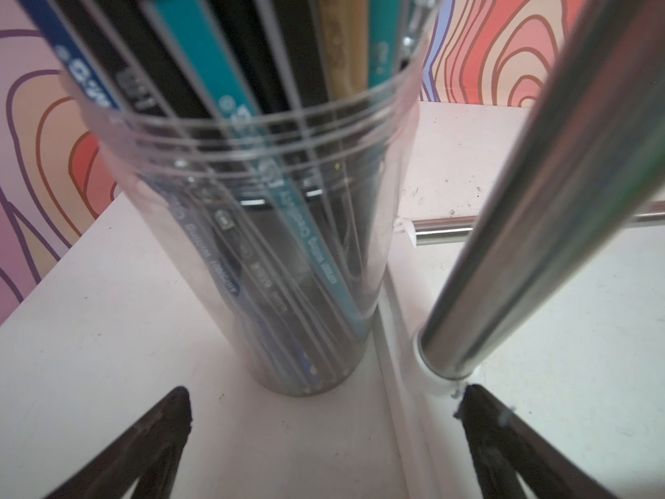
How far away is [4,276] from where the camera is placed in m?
0.216

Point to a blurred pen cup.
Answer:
[262, 241]

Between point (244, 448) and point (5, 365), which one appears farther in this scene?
point (5, 365)

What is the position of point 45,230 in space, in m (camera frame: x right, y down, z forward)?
(-0.257, -0.016, 0.243)

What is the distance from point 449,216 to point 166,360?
0.232m

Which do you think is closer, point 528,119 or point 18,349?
point 528,119

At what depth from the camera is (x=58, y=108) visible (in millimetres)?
243

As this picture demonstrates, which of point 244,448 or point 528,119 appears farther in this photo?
point 244,448

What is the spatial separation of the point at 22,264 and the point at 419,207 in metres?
0.341

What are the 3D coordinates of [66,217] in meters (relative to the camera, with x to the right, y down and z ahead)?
(-0.255, -0.029, 0.260)

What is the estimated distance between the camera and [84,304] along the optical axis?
0.191 metres

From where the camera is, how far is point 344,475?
0.135 metres

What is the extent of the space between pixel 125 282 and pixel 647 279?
37.4 centimetres

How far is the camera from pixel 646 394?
15.6cm

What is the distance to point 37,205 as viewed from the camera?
0.235 meters

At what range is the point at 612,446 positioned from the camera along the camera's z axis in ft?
0.465

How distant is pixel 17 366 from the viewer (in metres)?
0.165

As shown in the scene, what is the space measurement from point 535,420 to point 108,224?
12.93 inches
